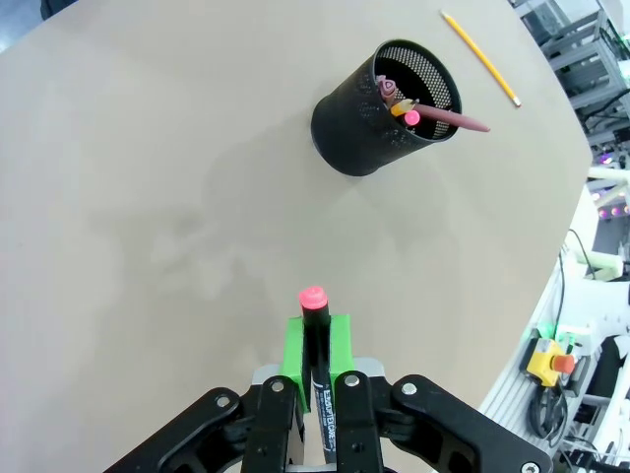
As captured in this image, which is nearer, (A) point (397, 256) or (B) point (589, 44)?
(A) point (397, 256)

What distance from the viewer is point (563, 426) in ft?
2.139

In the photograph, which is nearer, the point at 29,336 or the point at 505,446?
the point at 505,446

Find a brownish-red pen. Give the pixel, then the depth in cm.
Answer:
(458, 120), 23.0 cm

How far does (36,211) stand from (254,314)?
0.620ft

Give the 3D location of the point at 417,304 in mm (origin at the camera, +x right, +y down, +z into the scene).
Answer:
(99, 59, 337)

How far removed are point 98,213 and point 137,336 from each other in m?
0.094

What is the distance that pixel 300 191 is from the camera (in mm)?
296

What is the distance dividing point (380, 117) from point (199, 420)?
8.05 inches

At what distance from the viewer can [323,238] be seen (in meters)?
0.301

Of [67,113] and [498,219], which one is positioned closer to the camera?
[67,113]

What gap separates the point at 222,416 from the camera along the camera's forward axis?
0.310 ft

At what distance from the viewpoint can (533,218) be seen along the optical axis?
0.438 meters

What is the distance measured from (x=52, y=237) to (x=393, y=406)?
0.818ft

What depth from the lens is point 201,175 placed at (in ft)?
0.860

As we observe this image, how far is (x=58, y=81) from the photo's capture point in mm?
214

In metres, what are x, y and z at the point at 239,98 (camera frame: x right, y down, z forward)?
(-0.065, -0.122, 0.279)

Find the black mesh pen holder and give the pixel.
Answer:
(364,133)

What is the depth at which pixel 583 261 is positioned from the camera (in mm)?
773
